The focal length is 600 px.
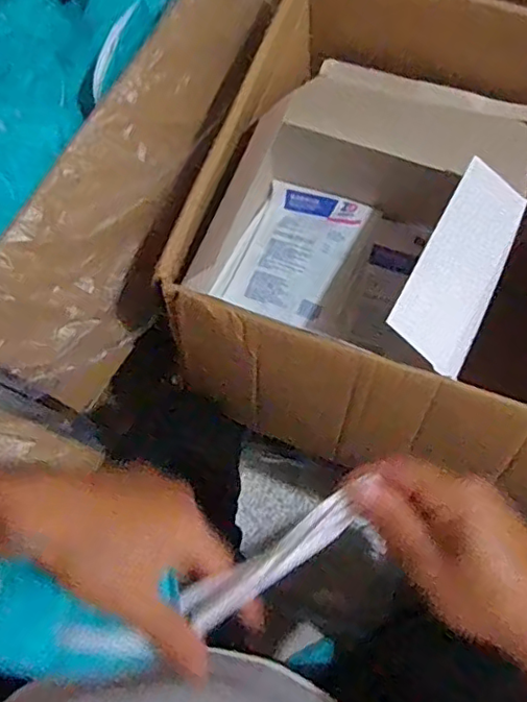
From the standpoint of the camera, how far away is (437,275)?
0.512 meters

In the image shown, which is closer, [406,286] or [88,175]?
[406,286]

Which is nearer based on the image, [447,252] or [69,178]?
[447,252]

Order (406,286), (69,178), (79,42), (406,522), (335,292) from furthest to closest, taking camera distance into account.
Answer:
1. (79,42)
2. (335,292)
3. (69,178)
4. (406,286)
5. (406,522)

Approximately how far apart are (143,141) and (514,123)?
42.1cm

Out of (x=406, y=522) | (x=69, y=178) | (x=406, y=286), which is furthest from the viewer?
(x=69, y=178)

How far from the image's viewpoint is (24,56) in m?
0.702

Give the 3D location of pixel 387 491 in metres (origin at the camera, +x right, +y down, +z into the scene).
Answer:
(0.062, 0.070, 0.290)

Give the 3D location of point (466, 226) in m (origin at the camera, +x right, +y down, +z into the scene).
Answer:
(0.181, -0.110, 0.521)

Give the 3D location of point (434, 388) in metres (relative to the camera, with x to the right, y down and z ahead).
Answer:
(0.146, 0.032, 0.496)

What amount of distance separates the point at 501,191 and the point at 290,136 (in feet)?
0.840

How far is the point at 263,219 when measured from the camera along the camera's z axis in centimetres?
69.4

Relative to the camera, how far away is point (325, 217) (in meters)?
0.679

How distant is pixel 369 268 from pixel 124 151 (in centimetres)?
28.8

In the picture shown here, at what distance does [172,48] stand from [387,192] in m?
0.276

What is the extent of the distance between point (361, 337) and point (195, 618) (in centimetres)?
39.9

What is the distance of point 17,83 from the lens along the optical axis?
676 mm

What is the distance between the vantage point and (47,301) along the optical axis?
60.3 cm

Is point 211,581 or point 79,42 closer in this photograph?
point 211,581

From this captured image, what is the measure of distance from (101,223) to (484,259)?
14.87 inches

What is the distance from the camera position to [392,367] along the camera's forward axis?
50.0 cm

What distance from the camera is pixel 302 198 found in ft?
2.263

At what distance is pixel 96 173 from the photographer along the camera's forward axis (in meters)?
0.606
